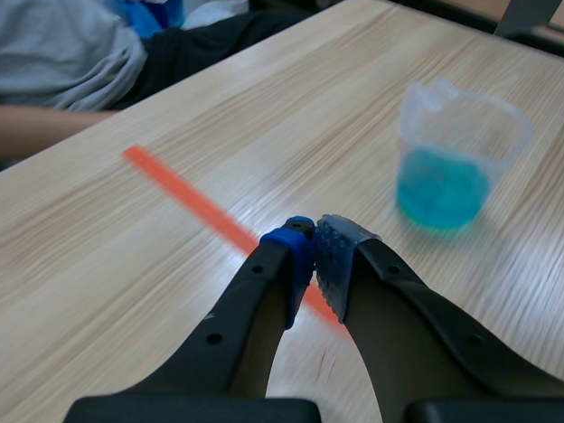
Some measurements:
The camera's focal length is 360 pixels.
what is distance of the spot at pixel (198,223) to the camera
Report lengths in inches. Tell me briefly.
It's about 12.4 inches away.
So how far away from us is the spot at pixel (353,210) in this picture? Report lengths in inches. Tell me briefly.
Depth: 12.9 inches.
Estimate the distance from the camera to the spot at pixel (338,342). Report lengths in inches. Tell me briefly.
9.8 inches from the camera.
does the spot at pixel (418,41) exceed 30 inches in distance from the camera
No.
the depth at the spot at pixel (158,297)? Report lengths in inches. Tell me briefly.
It's 10.6 inches away.
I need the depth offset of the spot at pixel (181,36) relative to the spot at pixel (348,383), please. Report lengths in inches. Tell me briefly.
21.6 inches.
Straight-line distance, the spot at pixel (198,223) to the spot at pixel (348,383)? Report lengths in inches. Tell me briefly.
Straight line: 7.0 inches.
